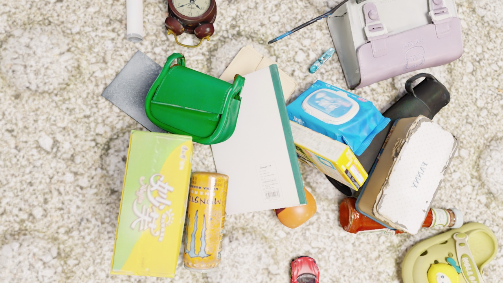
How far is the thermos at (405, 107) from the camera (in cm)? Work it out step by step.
Edges: (332, 184), (439, 80)
Physical size across the line of sight ≈ 25.0 cm
Size in the image = √((439 − 332)² + (184 − 80)²) = 149 px
Focal length ≈ 360 px
Depth = focal length × physical size / size in the image = 360 × 25.0 / 149 = 60.4 cm
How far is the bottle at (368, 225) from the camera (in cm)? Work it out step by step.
Edges: (338, 210), (463, 224)
Physical size across the line of sight ≈ 21.1 cm
Size in the image = √((463 − 338)² + (224 − 210)²) = 126 px
Depth = focal length × physical size / size in the image = 360 × 21.1 / 126 = 60.3 cm
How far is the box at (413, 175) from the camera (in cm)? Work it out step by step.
Edges: (435, 122), (384, 225)
Physical size across the line of sight ≈ 17.4 cm
Size in the image = √((435 − 384)² + (225 − 122)²) = 115 px
Depth = focal length × physical size / size in the image = 360 × 17.4 / 115 = 54.5 cm
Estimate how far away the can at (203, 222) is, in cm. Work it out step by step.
Edges: (210, 172), (200, 272)
Physical size across the line of sight ≈ 15.4 cm
Size in the image = √((210 − 200)² + (272 − 172)²) = 100 px
Depth = focal length × physical size / size in the image = 360 × 15.4 / 100 = 55.4 cm
